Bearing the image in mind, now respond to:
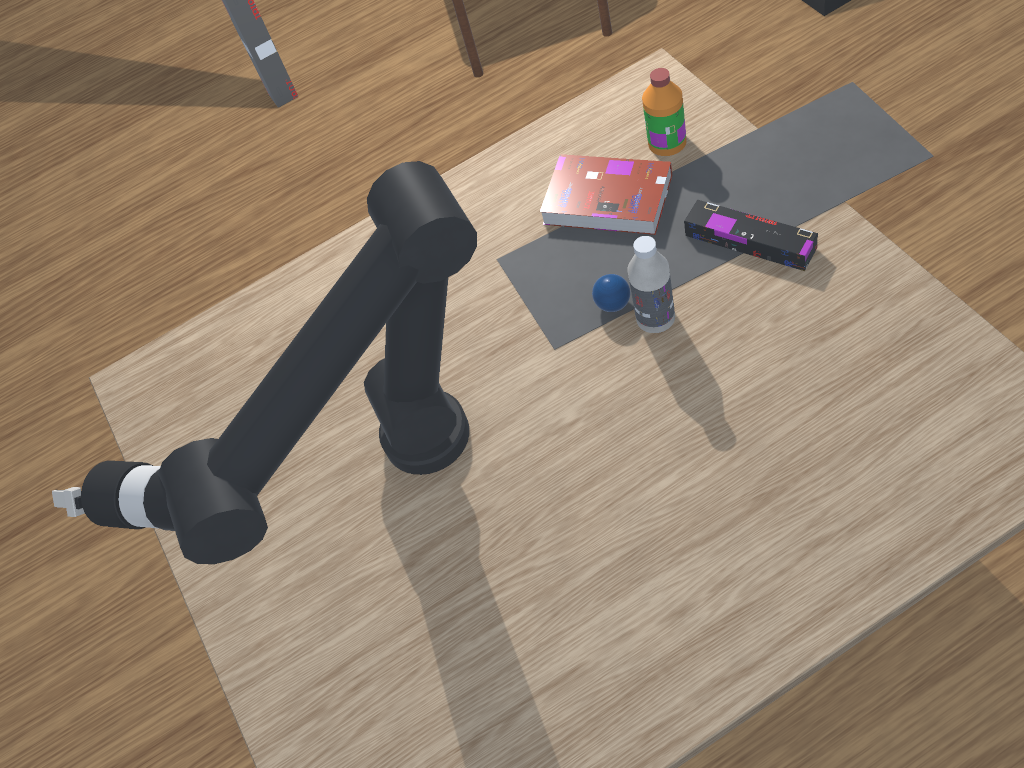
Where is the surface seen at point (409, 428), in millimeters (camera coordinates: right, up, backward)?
(-137, -60, -1463)

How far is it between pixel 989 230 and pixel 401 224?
1721 mm

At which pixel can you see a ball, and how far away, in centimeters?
[611,293], 160.0 centimeters

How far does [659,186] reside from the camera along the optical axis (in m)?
1.721

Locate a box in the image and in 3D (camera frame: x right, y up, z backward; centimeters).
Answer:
(751, 235), at (35.6, 22.1, -162.6)

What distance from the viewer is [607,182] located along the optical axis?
5.736ft

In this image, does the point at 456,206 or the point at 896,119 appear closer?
the point at 456,206

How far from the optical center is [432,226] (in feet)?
3.976

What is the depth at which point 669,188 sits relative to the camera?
5.765 feet

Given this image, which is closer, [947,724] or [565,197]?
[565,197]

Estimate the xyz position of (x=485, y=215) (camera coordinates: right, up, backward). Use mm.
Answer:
(-44, 279, -1807)

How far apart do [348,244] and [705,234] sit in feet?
1.947

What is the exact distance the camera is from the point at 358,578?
148.3cm

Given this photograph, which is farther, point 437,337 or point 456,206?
point 437,337

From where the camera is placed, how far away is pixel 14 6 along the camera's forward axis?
3772mm

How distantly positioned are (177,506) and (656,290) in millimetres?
708

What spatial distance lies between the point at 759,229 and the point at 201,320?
90.8 cm

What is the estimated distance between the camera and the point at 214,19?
349.3 cm

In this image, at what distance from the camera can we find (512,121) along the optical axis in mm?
2956
